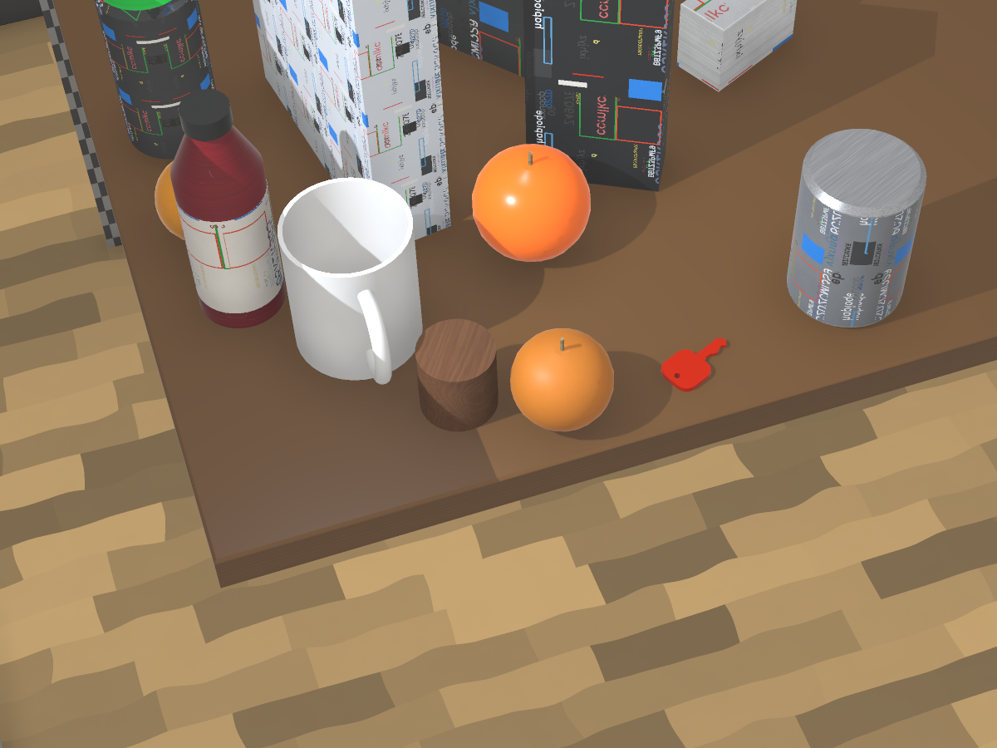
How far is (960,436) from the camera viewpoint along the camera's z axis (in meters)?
2.247

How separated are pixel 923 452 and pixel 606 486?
1.243 ft

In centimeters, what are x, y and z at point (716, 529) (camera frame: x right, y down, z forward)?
(25.1, 17.9, 217.5)

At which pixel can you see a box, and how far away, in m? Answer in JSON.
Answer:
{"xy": [730, 36], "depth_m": 1.300}

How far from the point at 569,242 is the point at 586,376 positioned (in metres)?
0.129

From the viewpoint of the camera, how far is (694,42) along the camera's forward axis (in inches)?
52.03

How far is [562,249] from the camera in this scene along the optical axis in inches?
47.83

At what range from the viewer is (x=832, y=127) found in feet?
4.298

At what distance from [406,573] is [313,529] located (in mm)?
1044

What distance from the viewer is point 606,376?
112.6 centimetres

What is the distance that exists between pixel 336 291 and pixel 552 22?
22.2 centimetres

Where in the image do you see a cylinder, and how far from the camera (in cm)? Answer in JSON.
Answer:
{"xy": [457, 375], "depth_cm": 112.1}

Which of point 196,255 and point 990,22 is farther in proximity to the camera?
point 990,22

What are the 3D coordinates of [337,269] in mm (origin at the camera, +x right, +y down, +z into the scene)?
(-103, -67, 1216)

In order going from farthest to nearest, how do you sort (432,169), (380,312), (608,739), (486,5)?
1. (608,739)
2. (486,5)
3. (432,169)
4. (380,312)

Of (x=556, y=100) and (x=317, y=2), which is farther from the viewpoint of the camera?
(x=556, y=100)

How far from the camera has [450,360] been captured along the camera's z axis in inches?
44.40

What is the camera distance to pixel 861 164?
1.135 meters

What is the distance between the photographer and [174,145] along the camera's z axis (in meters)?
1.290
